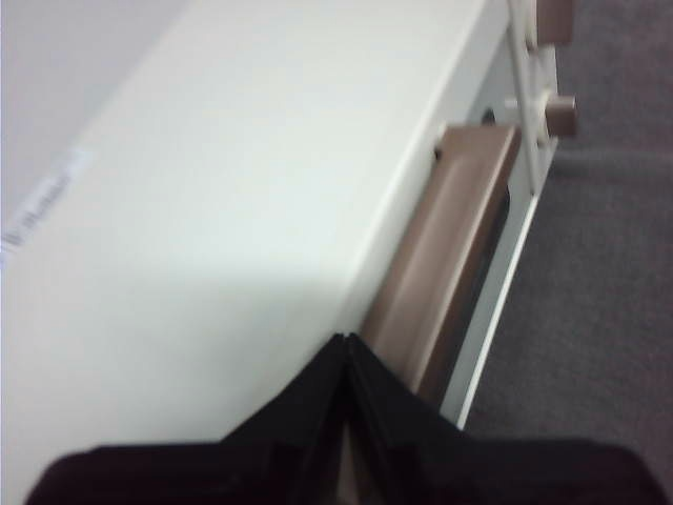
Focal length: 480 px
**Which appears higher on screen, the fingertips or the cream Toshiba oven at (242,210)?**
the cream Toshiba oven at (242,210)

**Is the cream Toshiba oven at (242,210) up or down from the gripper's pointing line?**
up

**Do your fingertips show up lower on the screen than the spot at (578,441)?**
no

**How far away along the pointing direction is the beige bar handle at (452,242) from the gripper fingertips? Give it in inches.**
about 1.6 inches

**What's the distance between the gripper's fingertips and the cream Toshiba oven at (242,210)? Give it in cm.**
about 7.2 centimeters

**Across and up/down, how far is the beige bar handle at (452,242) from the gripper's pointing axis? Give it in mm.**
right: 34 millimeters and up: 20 millimeters

